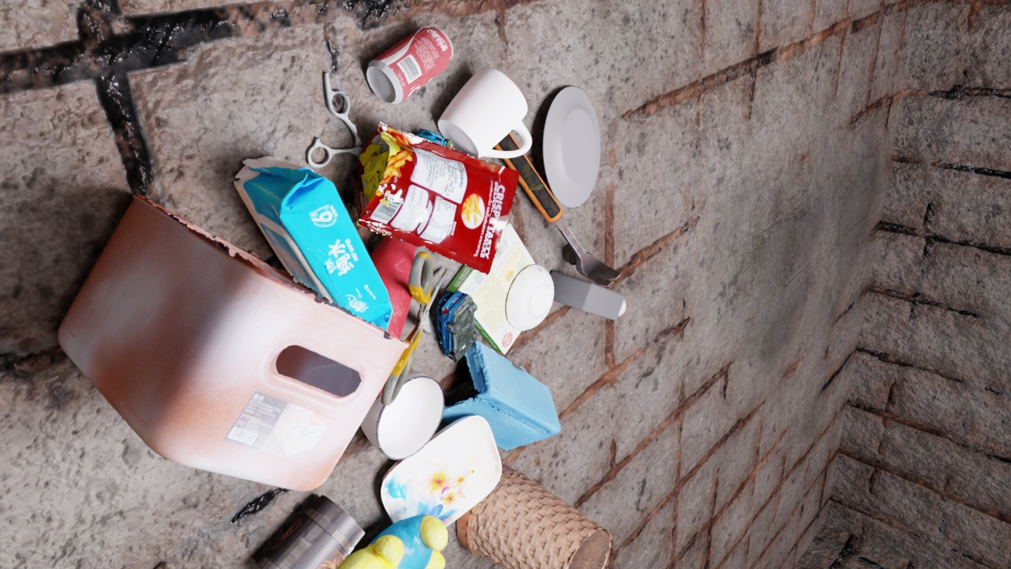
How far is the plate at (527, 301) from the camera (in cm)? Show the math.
Opposite edges: (530, 265), (530, 329)
Real size parallel to the image plane ≈ 9.7 cm
Size in the image = 329 − 265 = 64 px
Focal length ≈ 720 px
Depth = focal length × real size / size in the image = 720 × 9.7 / 64 = 109.1 cm
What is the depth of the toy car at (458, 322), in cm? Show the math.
Opposite edges: (456, 291), (456, 362)
Real size parallel to the image plane ≈ 9.7 cm
Size in the image = 362 − 291 = 71 px
Depth = focal length × real size / size in the image = 720 × 9.7 / 71 = 98.4 cm
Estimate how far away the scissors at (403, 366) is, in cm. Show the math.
Opposite edges: (425, 249), (388, 405)
Real size parallel to the image plane ≈ 19.6 cm
Size in the image = √((425 − 388)² + (405 − 249)²) = 160 px
Depth = focal length × real size / size in the image = 720 × 19.6 / 160 = 88.2 cm
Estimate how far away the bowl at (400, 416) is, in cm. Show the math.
Opposite edges: (372, 444), (442, 391)
Real size parallel to the image plane ≈ 11.5 cm
Size in the image = √((442 − 372)² + (444 − 391)²) = 88 px
Depth = focal length × real size / size in the image = 720 × 11.5 / 88 = 94.1 cm
